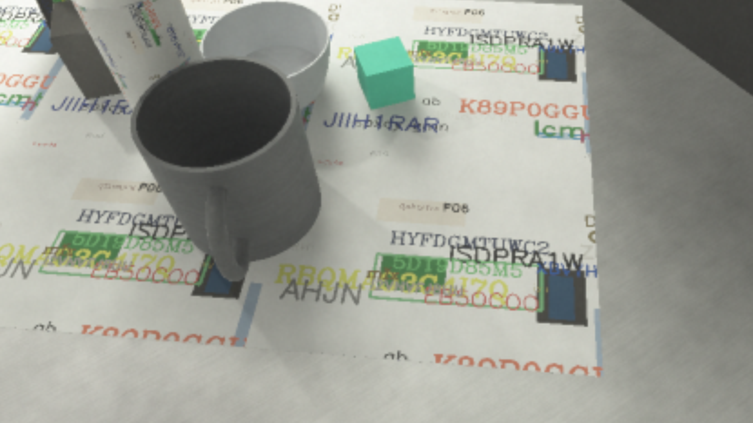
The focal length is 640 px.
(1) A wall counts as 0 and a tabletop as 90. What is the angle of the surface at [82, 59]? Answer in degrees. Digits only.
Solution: 0
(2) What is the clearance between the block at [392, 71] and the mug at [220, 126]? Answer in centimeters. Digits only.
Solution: 6.8
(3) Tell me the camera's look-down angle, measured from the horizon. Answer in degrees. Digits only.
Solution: 52
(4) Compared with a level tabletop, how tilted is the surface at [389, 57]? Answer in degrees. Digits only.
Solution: 0
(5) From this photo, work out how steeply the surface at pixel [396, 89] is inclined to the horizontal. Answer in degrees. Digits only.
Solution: 90
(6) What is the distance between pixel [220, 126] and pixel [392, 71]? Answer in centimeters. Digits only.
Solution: 12.3
